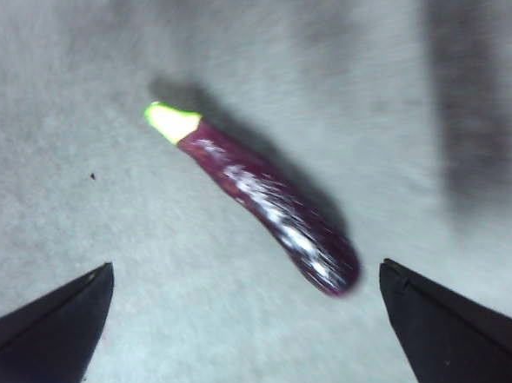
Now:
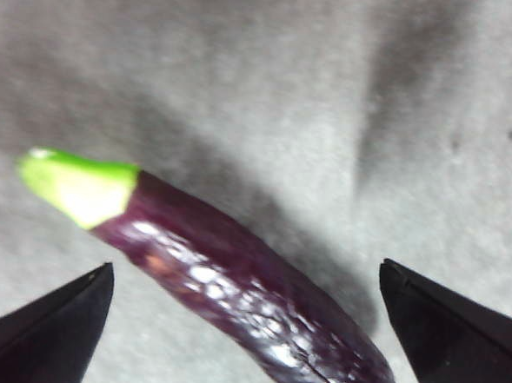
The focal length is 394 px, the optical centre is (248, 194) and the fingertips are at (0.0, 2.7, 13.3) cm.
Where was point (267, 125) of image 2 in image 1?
[266, 97]
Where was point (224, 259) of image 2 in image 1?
[245, 162]
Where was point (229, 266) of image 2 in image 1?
[248, 165]
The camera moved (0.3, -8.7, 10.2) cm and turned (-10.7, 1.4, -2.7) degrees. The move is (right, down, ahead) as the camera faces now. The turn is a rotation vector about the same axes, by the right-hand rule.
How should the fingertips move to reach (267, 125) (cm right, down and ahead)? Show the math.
Same point in image 1: (266, 97)
Lens distortion: small
Corrected for the turn = (266, 97) rotated by (10.7, -1.4, 2.7) degrees = (264, 15)
Shift in y = 15 − 125 = -110 px
Pixels from centre = 15 − 194 = -179 px
Depth = (focal length × move down − pixels from centre × move ahead) / shift = (394 × (-8.7) − (-179) × 10.2) / (-110) = (-3427.8 − (-1825.8)) / (-110) = -1602 / (-110) = 14.6 cm
Right of the camera = (x − centre x) × depth / focal length = (267 − 248) × 14.6 / 394 = 0.7 cm
Down from the camera = (y − centre y) × depth / focal length = (125 − 194) × 14.6 / 394 = -2.6 cm
Offset = (right, down, depth) − fingertips = (0.7, -2.6, 14.6) − (0.0, 2.7, 13.3) = (0.7, -5.3, 1.3) cm
Between the fingers? no
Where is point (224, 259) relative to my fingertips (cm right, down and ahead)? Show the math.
Same point in image 1: (245, 162)
Lens distortion: small
Corrected for the turn = (245, 162) rotated by (10.7, -1.4, 2.7) degrees = (238, 86)
Shift in y = 86 − 259 = -173 px
Pixels from centre = 86 − 194 = -108 px
Depth = (focal length × move down − pixels from centre × move ahead) / shift = (394 × (-8.7) − (-108) × 10.2) / (-173) = (-3427.8 − (-1101.6)) / (-173) = -2326.2 / (-173) = 13.4 cm
Right of the camera = (x − centre x) × depth / focal length = (224 − 248) × 13.4 / 394 = -0.8 cm
Down from the camera = (y − centre y) × depth / focal length = (259 − 194) × 13.4 / 394 = 2.2 cm
Offset = (right, down, depth) − fingertips = (-0.8, 2.2, 13.4) − (0.0, 2.7, 13.3) = (-0.8, -0.5, 0.1) cm
Between the fingers? yes
